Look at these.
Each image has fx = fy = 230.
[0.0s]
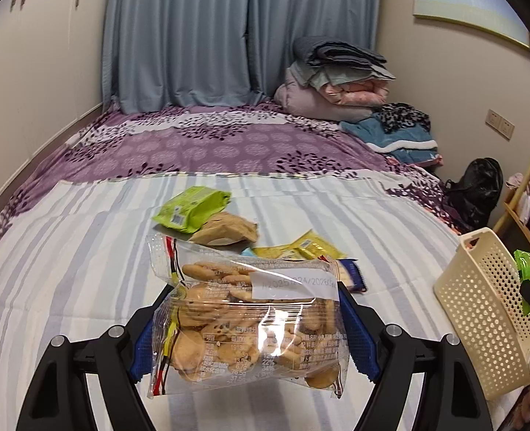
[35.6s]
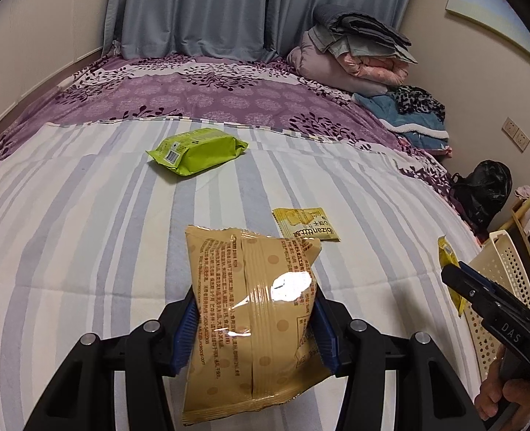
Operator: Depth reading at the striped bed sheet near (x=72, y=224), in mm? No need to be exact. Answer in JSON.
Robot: {"value_mm": 195}
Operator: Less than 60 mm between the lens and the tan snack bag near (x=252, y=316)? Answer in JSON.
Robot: {"value": false}
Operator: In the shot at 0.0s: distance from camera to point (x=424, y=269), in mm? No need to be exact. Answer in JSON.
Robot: {"value_mm": 330}
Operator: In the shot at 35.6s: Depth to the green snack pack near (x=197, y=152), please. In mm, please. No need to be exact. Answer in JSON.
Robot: {"value_mm": 295}
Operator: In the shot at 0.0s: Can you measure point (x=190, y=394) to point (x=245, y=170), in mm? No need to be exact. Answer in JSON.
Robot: {"value_mm": 624}
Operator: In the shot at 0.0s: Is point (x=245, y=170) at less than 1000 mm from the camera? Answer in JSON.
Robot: {"value": true}
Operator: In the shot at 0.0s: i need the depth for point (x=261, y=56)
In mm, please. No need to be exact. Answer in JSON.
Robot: {"value_mm": 1148}
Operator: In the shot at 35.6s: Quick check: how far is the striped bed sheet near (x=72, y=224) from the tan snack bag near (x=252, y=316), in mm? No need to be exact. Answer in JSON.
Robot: {"value_mm": 249}
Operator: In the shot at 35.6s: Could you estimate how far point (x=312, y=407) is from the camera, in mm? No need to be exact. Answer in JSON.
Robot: {"value_mm": 134}
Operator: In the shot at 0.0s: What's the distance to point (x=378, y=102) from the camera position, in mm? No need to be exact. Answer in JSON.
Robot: {"value_mm": 1122}
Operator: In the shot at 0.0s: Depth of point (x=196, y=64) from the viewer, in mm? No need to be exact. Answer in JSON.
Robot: {"value_mm": 1108}
